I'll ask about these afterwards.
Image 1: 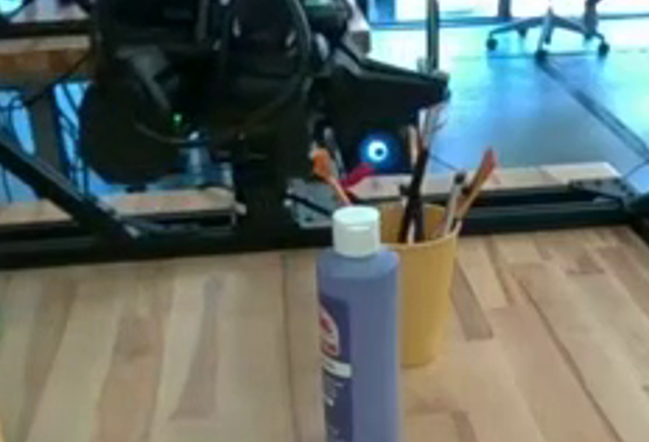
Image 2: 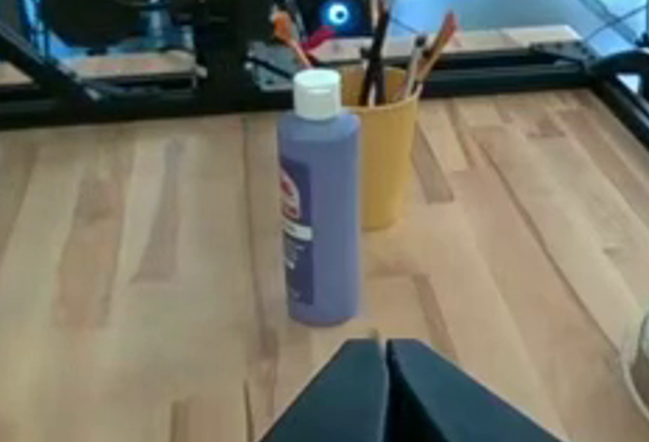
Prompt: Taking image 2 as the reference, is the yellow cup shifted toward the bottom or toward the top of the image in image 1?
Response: toward the bottom

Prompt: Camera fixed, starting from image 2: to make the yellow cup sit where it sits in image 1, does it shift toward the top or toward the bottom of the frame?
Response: toward the bottom

